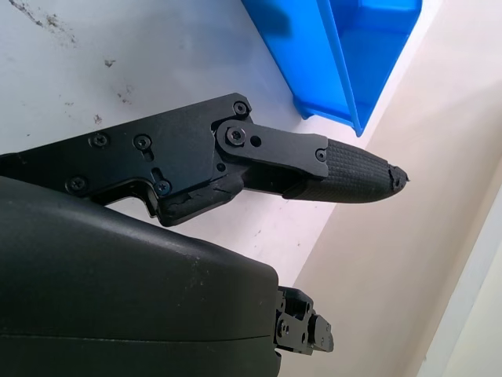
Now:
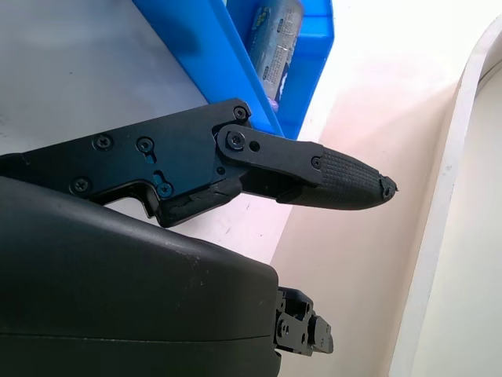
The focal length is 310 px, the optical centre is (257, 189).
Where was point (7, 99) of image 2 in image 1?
[139, 72]
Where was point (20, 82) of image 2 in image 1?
[149, 56]
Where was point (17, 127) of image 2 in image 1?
[144, 98]
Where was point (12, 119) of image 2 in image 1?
[141, 91]
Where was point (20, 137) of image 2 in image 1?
[145, 107]
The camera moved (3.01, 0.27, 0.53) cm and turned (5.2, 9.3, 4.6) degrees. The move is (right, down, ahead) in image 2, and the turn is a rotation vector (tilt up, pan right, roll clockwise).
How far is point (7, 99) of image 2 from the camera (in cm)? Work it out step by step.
In image 1: (139, 72)
Lens distortion: small
With the camera's turn undone = (139, 72) rotated by (-5.2, -9.3, -4.6) degrees = (73, 107)
Shift in x = 73 - 7 = 66 px
Pixels from centre = 73 - 257 = -184 px
Depth = (focal length × move right - pixels from centre × move ahead) / shift = (310 × 3.01 - (-184) × 0.53) / 66 = (933.1 - (-97.52)) / 66 = 1030.62 / 66 = 15.6 cm
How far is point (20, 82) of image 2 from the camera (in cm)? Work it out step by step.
In image 1: (149, 56)
Lens distortion: small
With the camera's turn undone = (149, 56) rotated by (-5.2, -9.3, -4.6) degrees = (84, 91)
Shift in x = 84 - 20 = 64 px
Pixels from centre = 84 - 257 = -173 px
Depth = (focal length × move right - pixels from centre × move ahead) / shift = (310 × 3.01 - (-173) × 0.53) / 64 = (933.1 - (-91.69)) / 64 = 1024.79 / 64 = 16.0 cm
